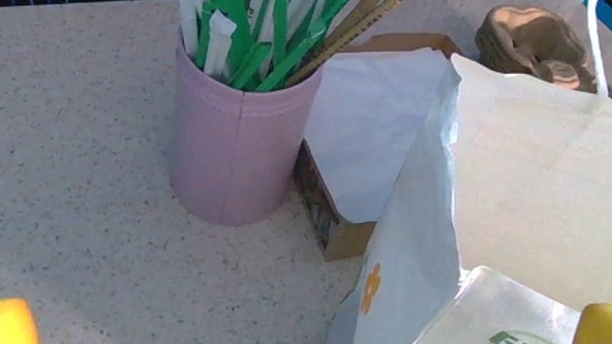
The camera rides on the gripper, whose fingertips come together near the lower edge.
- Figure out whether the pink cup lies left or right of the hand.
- left
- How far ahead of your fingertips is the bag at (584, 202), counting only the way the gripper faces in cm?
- 15.8 cm
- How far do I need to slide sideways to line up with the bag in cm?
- 14.0 cm to the right
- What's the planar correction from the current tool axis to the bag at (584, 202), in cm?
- 14.0 cm to the right and 8.0 cm down
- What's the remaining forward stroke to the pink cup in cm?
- 26.0 cm
